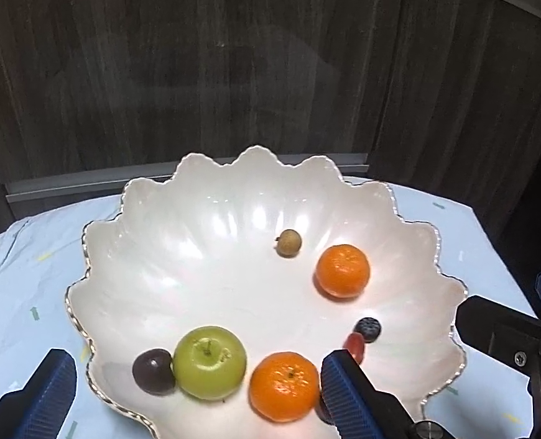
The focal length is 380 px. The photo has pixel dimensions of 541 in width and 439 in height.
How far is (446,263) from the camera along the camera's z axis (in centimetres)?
37.2

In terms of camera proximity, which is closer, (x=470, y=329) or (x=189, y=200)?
(x=470, y=329)

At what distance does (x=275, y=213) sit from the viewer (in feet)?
1.185

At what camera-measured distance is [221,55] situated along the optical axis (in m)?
0.452

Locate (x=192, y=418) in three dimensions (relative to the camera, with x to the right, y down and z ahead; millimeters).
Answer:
(-46, 127, 217)

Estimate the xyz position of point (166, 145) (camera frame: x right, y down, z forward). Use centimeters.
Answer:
(-14.4, -10.6, 51.8)

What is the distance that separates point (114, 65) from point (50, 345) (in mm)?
340

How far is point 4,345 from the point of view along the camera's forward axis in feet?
0.787

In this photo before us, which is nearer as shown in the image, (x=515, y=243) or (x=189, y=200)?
(x=189, y=200)

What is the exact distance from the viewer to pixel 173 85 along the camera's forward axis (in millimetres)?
462

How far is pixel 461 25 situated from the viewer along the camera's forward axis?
481 mm

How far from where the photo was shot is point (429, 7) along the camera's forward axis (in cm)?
45.5

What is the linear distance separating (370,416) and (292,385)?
15.0 cm

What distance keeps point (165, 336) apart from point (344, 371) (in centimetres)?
20.2

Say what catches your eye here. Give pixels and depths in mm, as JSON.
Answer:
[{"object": "white scalloped bowl", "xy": [203, 267], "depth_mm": 328}, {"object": "green apple", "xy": [209, 363], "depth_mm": 220}, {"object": "pale blue cloth", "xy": [17, 329], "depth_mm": 254}]

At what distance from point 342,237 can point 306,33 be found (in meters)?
0.277

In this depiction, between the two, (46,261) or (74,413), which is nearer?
(74,413)

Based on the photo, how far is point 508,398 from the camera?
259 mm
